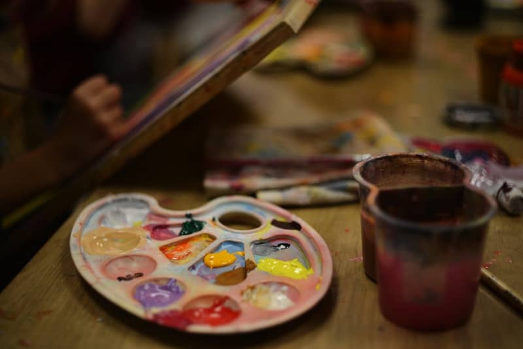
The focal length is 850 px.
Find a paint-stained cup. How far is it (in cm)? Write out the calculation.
Pixel: (429, 253)
Edge pixels: (421, 329), (435, 186)
Apparent size = √((435 − 421)² + (329 − 186)²) = 144 px
Physical size ≈ 10.6 cm
Distance = focal length × physical size / apparent size = 850 × 10.6 / 144 = 62.6 cm
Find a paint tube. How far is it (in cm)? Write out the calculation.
Pixel: (312, 193)
Edge pixels: (257, 197), (357, 191)
Apparent size = √((357 − 257)² + (197 − 191)²) = 100 px
Physical size ≈ 9.7 cm
Distance = focal length × physical size / apparent size = 850 × 9.7 / 100 = 82.5 cm
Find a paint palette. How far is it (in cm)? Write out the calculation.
Pixel: (201, 262)
Edge pixels: (72, 246), (331, 278)
Apparent size = √((331 − 72)² + (278 − 246)²) = 261 px
Physical size ≈ 21.6 cm
Distance = focal length × physical size / apparent size = 850 × 21.6 / 261 = 70.3 cm
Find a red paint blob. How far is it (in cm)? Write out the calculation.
Pixel: (199, 315)
Edge pixels: (153, 320), (239, 310)
Apparent size = √((239 − 153)² + (320 − 310)²) = 87 px
Physical size ≈ 6.6 cm
Distance = focal length × physical size / apparent size = 850 × 6.6 / 87 = 64.5 cm
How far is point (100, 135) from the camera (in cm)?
94.7
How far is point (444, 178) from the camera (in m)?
0.709
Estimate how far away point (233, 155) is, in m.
0.927
